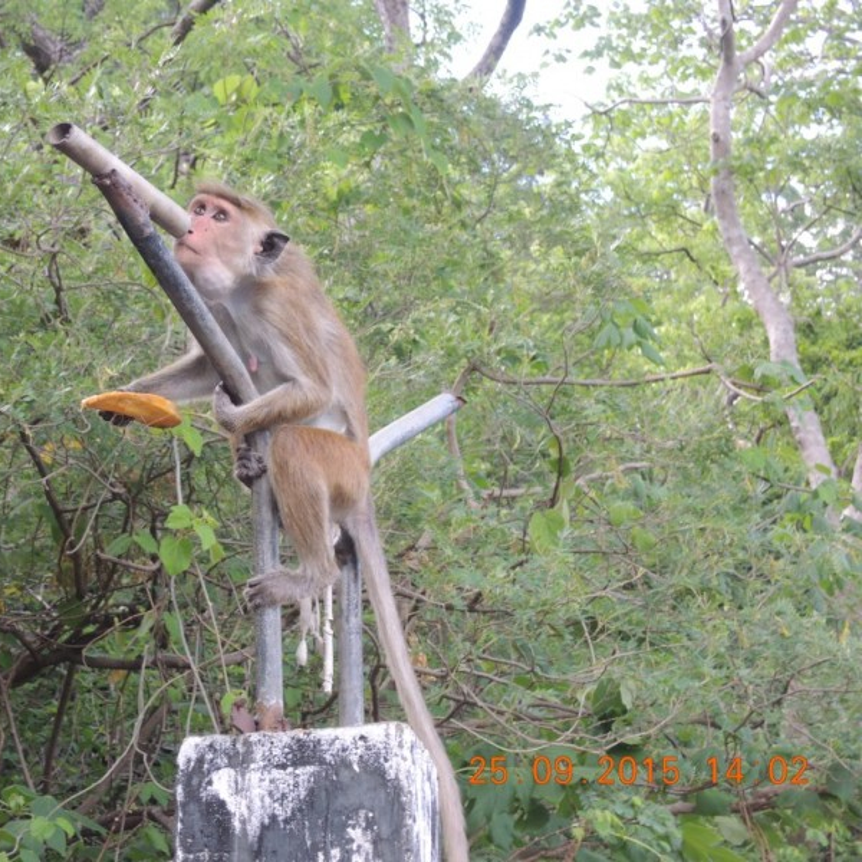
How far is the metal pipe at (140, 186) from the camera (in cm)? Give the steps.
Endpoints: (52, 127), (189, 229)
True size ≈ 27.7 cm
Size in pixels = √((189 − 52)² + (229 − 127)²) = 171 px
Focal length ≈ 1390 px
Distance = focal length × true size ÷ size in pixels = 1390 × 27.7 ÷ 171 = 225.2 cm
